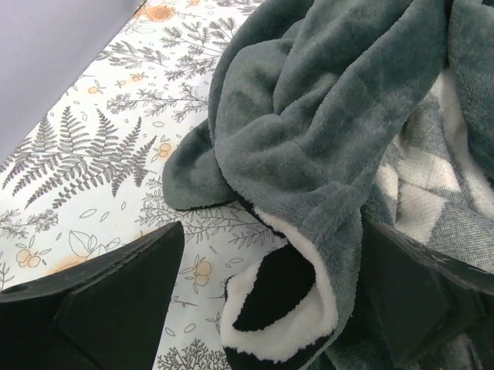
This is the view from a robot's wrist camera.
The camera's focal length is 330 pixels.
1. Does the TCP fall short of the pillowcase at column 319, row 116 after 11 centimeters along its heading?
No.
